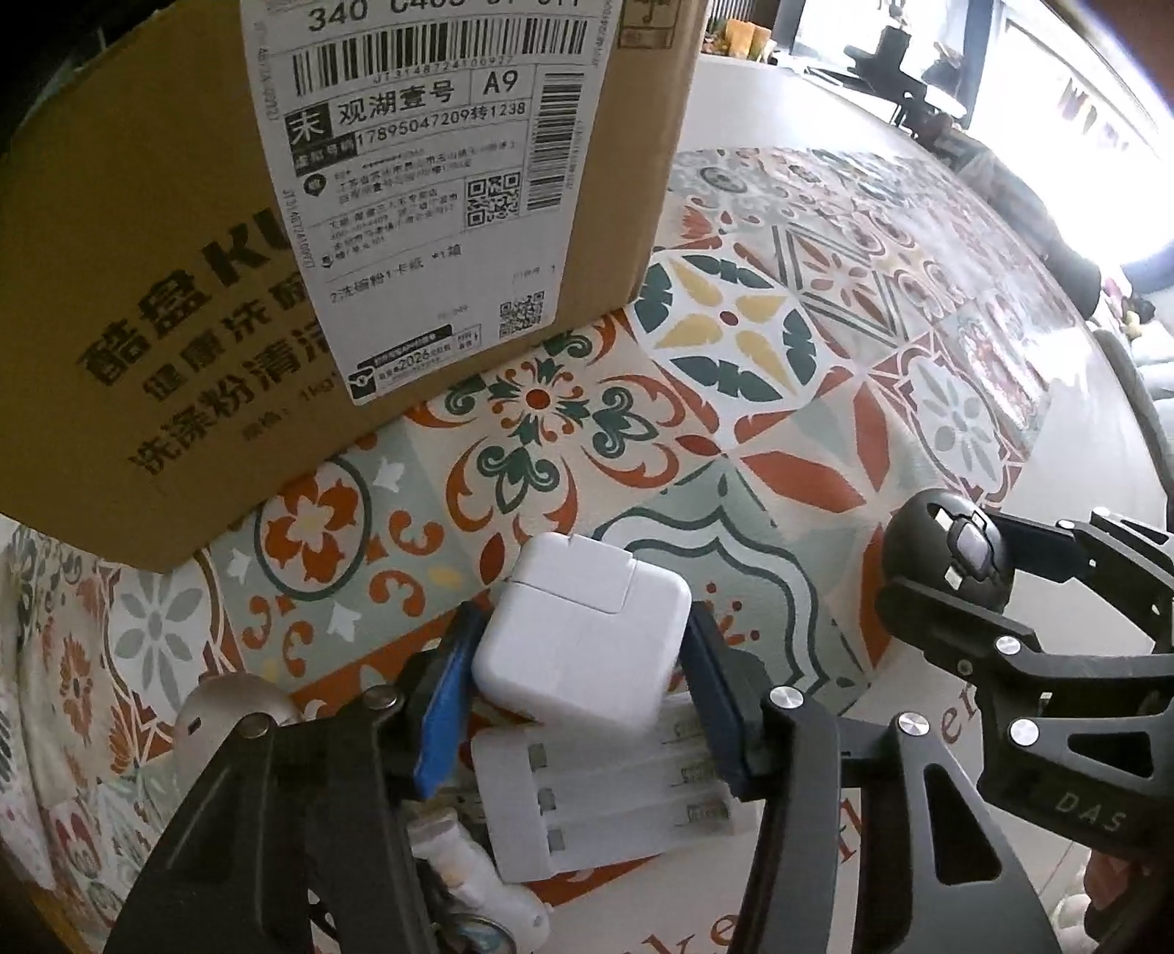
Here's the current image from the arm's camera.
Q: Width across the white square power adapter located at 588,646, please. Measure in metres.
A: 0.042 metres
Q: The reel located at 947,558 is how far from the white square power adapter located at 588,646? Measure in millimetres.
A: 110 millimetres
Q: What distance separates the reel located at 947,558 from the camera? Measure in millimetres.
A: 102 millimetres
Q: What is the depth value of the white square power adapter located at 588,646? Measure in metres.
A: 0.094 metres
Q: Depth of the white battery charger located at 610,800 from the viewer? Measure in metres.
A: 0.107 metres
